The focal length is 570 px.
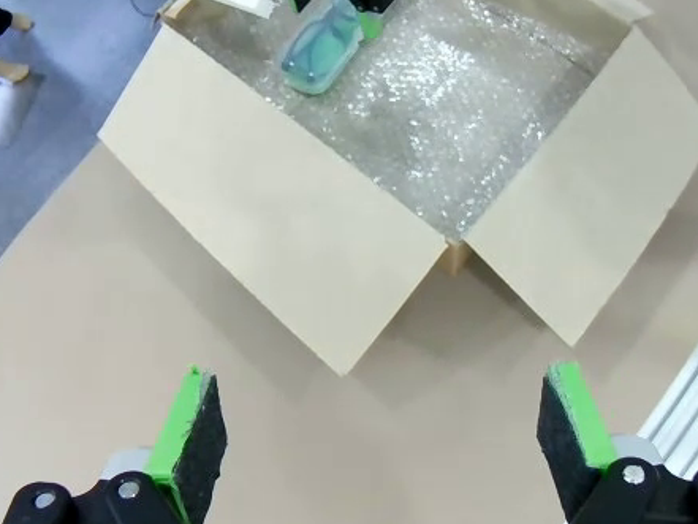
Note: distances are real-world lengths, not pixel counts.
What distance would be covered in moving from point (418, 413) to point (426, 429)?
0.015 m

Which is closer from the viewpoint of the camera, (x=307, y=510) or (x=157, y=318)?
(x=307, y=510)

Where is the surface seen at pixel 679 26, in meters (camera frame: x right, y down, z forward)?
(0.367, -0.256, 0.524)

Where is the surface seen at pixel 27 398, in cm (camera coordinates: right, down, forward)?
(-33.2, 14.5, 52.1)

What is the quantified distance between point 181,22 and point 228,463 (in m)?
0.419

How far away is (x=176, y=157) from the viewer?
48.4cm

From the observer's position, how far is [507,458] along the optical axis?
1.468 feet

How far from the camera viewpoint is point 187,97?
0.484 m

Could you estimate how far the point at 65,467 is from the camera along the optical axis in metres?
0.496

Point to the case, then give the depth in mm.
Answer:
(322,49), 543 mm

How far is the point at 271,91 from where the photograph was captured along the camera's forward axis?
56.0 cm

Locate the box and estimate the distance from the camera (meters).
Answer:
[312,247], 0.436 meters

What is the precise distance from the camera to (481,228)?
39.1 cm

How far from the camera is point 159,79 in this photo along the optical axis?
499 mm

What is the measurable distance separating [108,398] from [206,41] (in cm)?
37.1

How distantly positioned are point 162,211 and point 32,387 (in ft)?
0.758

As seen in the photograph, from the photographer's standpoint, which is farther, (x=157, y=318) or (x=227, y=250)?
(x=157, y=318)

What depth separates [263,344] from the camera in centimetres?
50.2

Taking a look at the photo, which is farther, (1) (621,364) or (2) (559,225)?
(1) (621,364)
